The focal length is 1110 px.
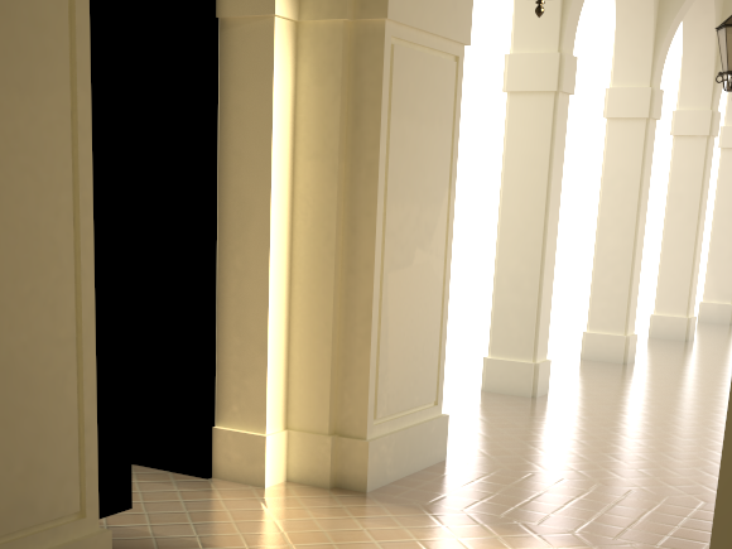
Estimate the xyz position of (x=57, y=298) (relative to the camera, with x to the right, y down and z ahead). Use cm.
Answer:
(-159, 13, 577)

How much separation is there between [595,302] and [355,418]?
358 inches

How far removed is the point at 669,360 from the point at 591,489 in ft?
29.2

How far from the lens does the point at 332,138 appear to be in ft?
28.6

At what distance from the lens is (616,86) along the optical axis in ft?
55.6

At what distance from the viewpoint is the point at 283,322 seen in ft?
29.2

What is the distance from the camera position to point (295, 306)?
353 inches

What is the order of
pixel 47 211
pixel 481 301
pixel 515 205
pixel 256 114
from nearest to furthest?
pixel 47 211
pixel 256 114
pixel 515 205
pixel 481 301

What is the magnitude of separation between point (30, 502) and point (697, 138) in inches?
659

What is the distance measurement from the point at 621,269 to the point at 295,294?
9127 mm

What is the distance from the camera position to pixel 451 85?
9635 mm

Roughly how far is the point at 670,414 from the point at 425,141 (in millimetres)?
5382

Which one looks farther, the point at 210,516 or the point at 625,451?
the point at 625,451

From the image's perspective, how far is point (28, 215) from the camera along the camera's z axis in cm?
558

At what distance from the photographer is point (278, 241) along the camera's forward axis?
8.78 meters

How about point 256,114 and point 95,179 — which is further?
point 256,114

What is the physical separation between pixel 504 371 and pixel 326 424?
5.31 meters

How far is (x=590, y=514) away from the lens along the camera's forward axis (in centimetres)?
841

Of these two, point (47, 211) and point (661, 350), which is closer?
point (47, 211)

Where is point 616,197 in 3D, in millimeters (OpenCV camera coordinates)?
(3718, -1103, 16968)

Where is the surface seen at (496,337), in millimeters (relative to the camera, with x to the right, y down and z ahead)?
(1621, 784, 13836)

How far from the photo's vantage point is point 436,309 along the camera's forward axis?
31.9 feet

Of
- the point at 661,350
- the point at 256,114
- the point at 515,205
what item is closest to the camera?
the point at 256,114
